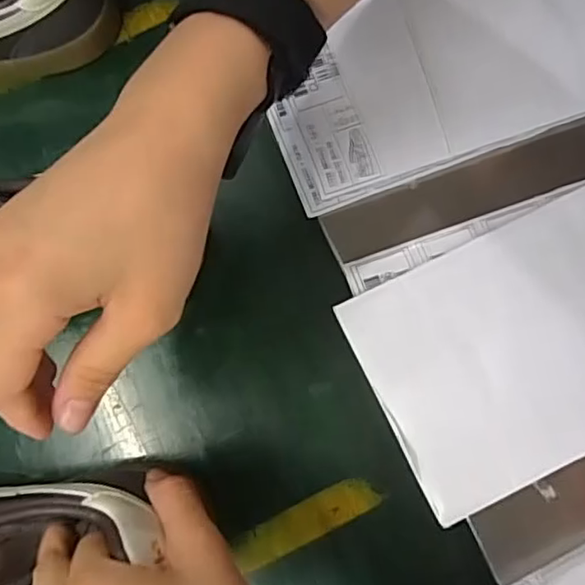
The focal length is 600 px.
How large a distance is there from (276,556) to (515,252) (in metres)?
0.219

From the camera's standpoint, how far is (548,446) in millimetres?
308

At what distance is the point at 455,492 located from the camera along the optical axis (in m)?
0.307

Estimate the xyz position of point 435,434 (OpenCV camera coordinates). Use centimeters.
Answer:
(7.2, 6.8, 31.3)

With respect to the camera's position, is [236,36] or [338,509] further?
[338,509]

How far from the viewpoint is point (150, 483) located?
0.307m

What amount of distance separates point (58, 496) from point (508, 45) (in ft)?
1.159

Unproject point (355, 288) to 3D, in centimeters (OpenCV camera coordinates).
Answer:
(3.6, -0.5, 34.3)

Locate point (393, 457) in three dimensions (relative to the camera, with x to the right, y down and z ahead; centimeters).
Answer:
(6.0, 9.3, 36.8)

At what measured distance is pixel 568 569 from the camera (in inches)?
12.54

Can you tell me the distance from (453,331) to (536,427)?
0.196 feet

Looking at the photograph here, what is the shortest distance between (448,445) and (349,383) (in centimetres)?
8.0

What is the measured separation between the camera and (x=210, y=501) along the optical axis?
366 mm

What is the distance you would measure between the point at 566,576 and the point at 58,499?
250 millimetres

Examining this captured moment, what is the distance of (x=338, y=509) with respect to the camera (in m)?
0.365

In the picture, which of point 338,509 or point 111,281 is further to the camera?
point 338,509

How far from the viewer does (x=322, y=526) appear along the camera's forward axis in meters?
0.365

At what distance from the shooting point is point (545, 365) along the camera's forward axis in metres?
0.316

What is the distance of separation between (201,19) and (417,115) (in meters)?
0.169

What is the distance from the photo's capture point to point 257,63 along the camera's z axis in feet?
0.715
